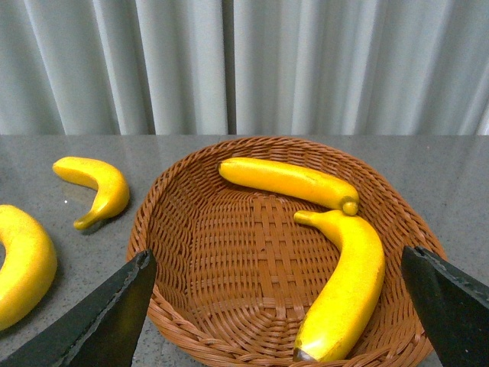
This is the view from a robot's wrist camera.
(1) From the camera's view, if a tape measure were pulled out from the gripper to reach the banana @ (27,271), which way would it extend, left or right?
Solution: Left
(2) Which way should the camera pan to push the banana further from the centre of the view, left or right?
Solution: Right
